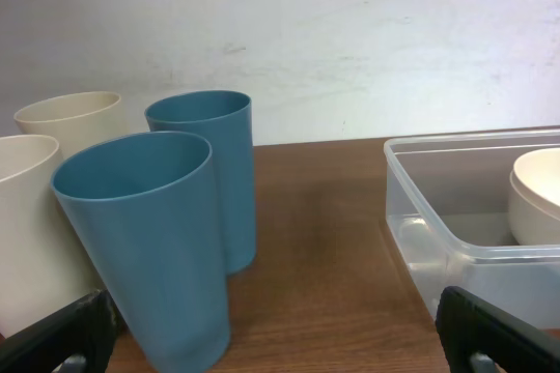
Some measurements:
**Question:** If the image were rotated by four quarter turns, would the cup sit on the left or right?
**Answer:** Left.

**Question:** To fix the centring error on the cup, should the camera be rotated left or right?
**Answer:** Left.

